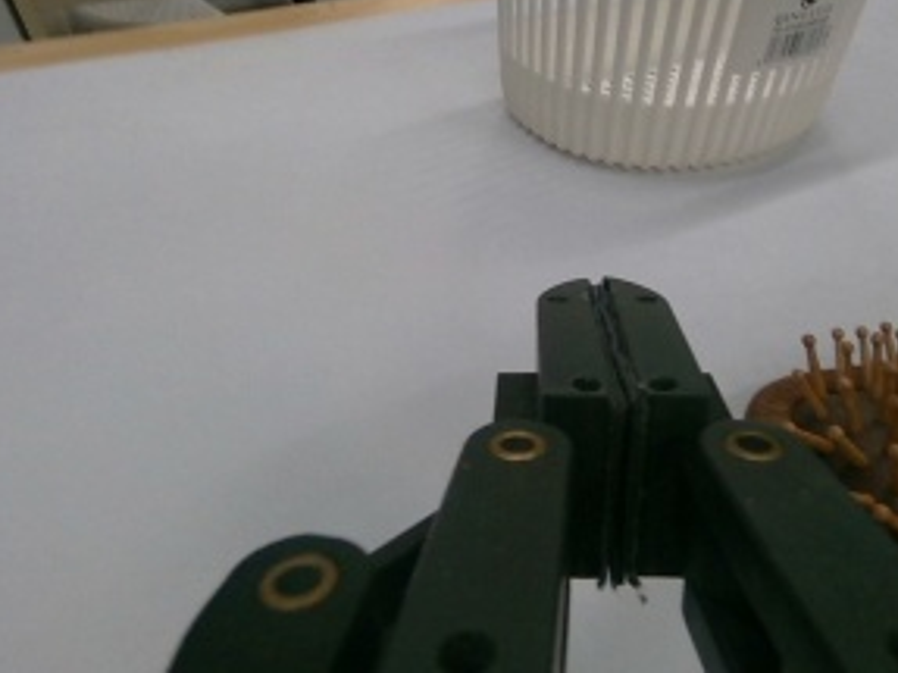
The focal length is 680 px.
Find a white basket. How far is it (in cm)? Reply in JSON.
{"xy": [674, 23], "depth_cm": 22.5}
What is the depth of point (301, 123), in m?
0.29
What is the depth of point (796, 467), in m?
0.07
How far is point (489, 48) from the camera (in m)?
0.36
